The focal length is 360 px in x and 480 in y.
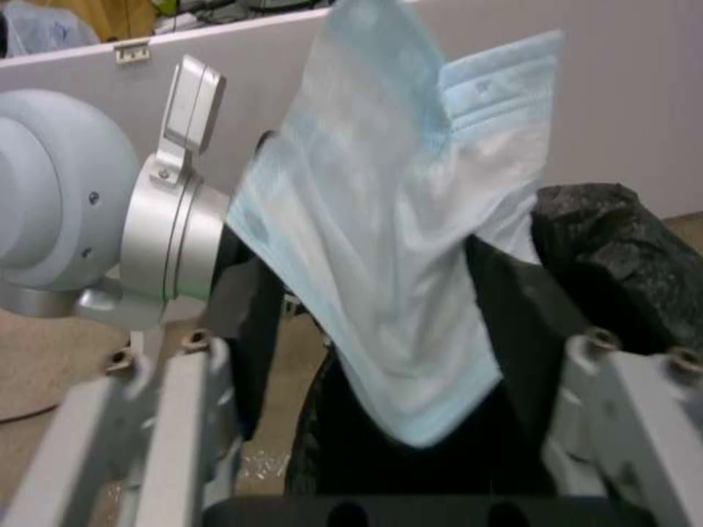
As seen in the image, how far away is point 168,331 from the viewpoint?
0.73 metres

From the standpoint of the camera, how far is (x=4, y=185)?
19.0cm

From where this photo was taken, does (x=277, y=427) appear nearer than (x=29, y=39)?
Yes

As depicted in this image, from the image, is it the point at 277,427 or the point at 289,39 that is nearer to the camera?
the point at 289,39

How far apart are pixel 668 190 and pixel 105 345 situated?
3.950 feet

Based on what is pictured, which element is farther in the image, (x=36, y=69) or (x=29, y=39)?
(x=29, y=39)

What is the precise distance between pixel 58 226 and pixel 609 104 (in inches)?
30.68

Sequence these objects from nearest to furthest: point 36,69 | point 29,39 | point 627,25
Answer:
1. point 36,69
2. point 627,25
3. point 29,39

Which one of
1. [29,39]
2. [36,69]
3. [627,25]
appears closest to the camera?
[36,69]

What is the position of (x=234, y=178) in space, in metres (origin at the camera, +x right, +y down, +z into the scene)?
(-0.196, -0.107, 0.589)

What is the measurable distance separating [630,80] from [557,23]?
0.616 feet

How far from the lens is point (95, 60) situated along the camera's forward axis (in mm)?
478

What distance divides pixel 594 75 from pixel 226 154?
0.62 metres

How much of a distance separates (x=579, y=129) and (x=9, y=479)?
3.522ft

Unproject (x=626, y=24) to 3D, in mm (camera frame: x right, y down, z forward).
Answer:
(431, -285, 564)

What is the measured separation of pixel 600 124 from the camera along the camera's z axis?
25.39 inches

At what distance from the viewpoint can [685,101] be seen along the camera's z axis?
0.65 m

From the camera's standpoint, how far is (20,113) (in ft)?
0.65

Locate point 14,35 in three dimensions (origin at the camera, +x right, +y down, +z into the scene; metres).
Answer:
(-1.472, -0.745, 1.548)

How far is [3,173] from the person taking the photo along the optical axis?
18.8cm

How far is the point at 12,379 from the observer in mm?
697

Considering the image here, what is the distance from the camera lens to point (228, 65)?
1.652 ft

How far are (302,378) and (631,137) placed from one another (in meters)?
0.70
